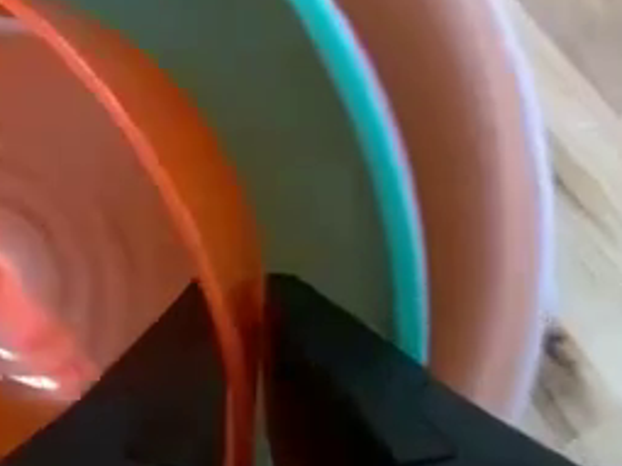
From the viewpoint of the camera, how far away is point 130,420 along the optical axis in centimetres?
6.4

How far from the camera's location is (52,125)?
139 mm

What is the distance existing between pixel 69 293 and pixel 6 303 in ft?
0.045

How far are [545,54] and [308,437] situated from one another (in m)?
0.163

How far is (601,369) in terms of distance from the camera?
0.705ft

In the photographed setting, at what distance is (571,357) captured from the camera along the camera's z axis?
215mm

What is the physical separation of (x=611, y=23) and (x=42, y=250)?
0.513 feet

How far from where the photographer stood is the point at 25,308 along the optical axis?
0.151 m

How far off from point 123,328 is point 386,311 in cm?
6.9

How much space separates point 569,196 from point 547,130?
18 millimetres

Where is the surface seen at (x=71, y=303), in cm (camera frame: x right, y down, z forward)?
(-4.7, 1.4, 15.1)

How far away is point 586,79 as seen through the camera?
21.7 centimetres

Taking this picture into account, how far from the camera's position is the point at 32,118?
139 millimetres

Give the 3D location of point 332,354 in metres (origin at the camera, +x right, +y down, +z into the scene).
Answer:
(0.002, 0.012, 0.081)

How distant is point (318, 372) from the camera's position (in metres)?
0.078

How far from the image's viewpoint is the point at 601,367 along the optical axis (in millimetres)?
215

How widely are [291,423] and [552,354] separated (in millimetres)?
142

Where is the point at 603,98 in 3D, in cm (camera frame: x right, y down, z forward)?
(7.3, -3.5, 21.7)
